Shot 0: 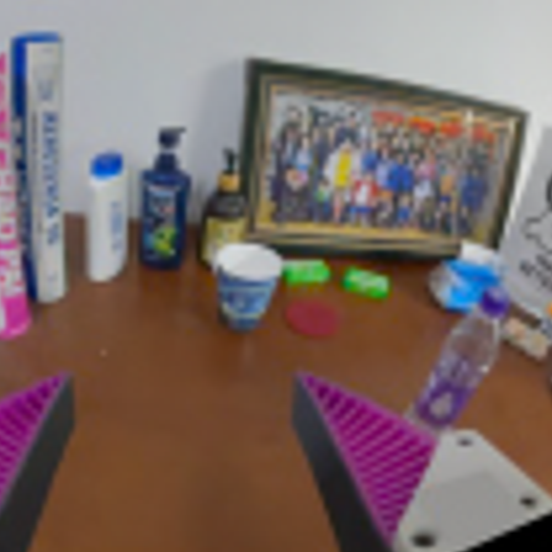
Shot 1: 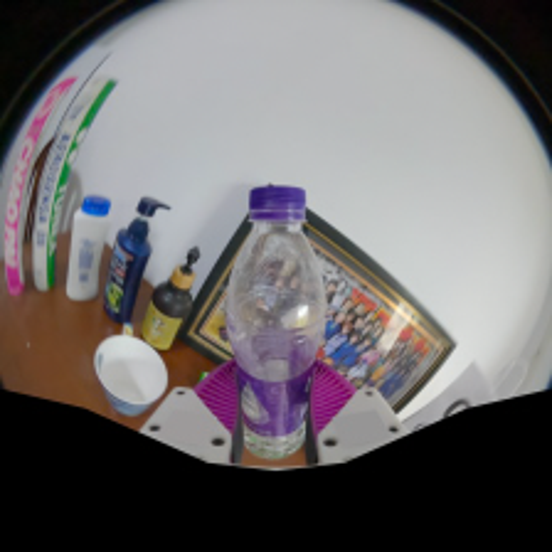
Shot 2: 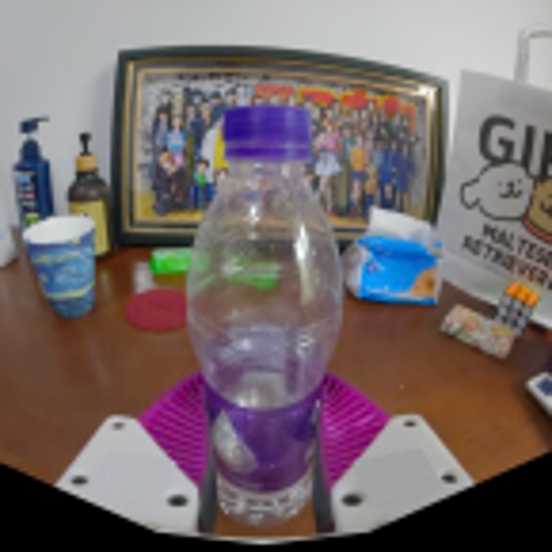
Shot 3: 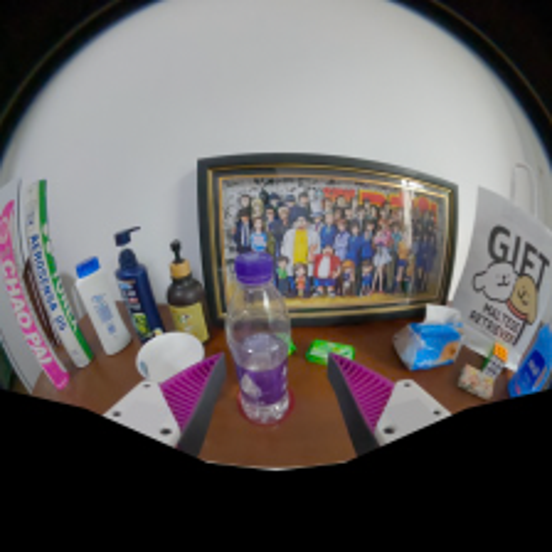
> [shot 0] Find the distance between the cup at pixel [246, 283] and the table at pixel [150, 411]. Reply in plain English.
Best guess: 20.6cm.
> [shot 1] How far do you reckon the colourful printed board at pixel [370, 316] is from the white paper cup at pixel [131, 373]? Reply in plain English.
Approximately 43.0cm.
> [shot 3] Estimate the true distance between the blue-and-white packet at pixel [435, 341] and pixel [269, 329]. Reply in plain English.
32.6cm
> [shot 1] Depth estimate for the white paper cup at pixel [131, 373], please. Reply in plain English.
About 22.1cm from the camera.
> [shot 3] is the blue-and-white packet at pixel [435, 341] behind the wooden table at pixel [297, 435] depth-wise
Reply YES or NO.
YES
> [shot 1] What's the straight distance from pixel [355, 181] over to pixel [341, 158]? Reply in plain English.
approx 5.3cm
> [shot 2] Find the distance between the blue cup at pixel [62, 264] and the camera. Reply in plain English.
Close to 30.7cm.
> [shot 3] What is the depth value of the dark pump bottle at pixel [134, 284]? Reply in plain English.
The depth is 31.4cm.
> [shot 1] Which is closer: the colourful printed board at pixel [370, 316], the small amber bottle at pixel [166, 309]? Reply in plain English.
Closer: the small amber bottle
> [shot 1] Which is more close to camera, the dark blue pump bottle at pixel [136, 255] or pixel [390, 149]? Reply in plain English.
The dark blue pump bottle at pixel [136, 255], it seems.
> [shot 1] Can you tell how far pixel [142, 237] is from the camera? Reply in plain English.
Depth: 28.0cm.
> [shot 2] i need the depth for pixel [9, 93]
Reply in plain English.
Somewhere near 44.5cm.
